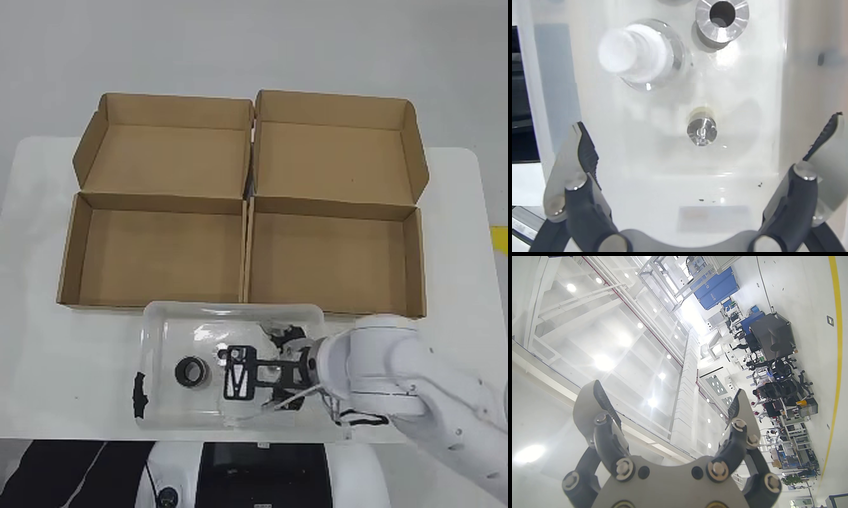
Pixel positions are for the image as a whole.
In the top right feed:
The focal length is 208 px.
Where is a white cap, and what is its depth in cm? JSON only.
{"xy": [637, 56], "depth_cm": 7.2}
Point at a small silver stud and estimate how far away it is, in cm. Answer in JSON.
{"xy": [701, 131], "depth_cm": 17.6}
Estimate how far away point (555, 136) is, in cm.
12.5
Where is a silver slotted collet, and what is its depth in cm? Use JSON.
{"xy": [721, 18], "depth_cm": 15.8}
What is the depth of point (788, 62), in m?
0.197
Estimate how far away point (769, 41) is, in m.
0.198
